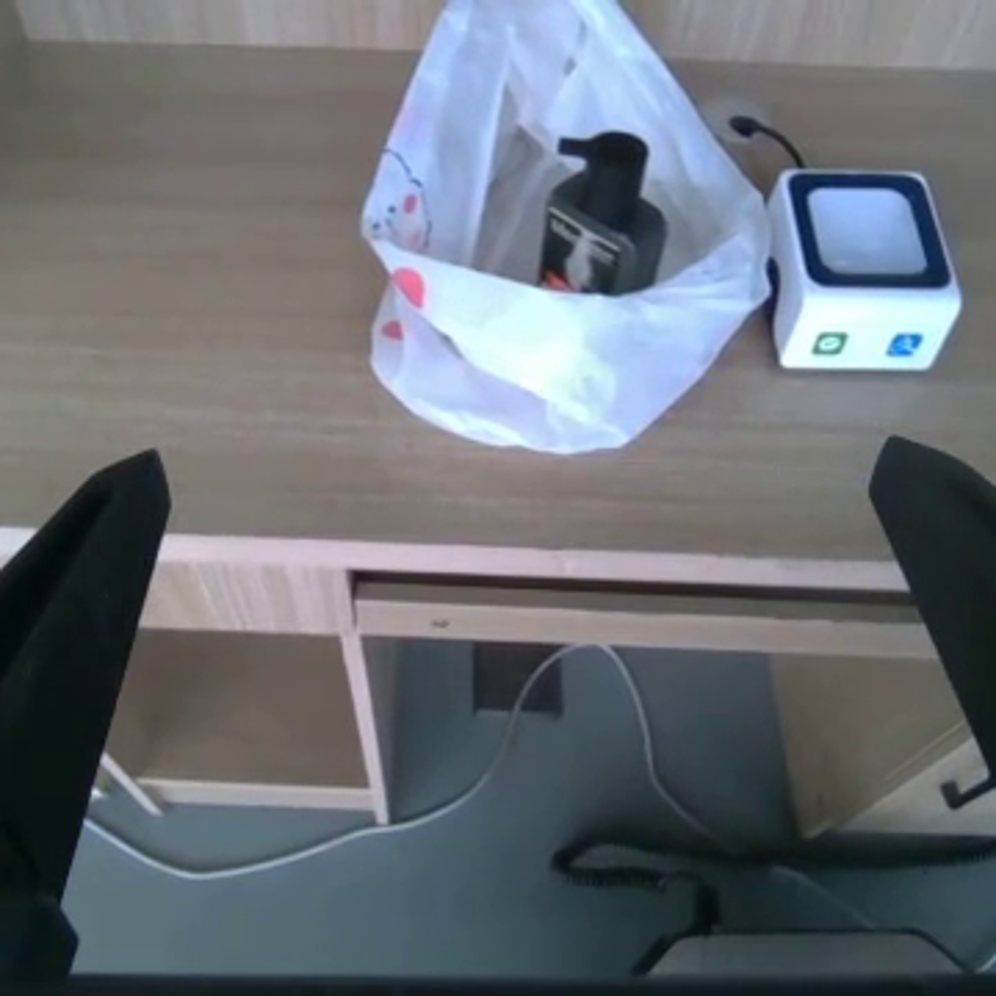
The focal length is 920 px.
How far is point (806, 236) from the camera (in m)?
0.53
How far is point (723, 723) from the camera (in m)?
1.16
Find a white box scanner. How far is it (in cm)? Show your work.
Pixel: (864, 272)
Edges: (865, 172), (865, 369)
Size in the image = 369 - 172 = 197 px
Real size ≈ 12.2 cm
Distance = focal length × real size / size in the image = 920 × 12.2 / 197 = 57.0 cm
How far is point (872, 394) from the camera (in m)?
0.55
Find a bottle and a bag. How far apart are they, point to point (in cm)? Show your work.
Bottle: pixel (601, 225), depth ≈ 47.7 cm
Bag: pixel (532, 369), depth ≈ 46.5 cm
Difference in the image plane ≈ 8.5 cm
Depth difference = 47.7 - 46.5 = 1.2 cm
Straight-line distance = √(difference in the image plane² + depth difference²) = √(8.5² + 1.2²) = 8.6 cm
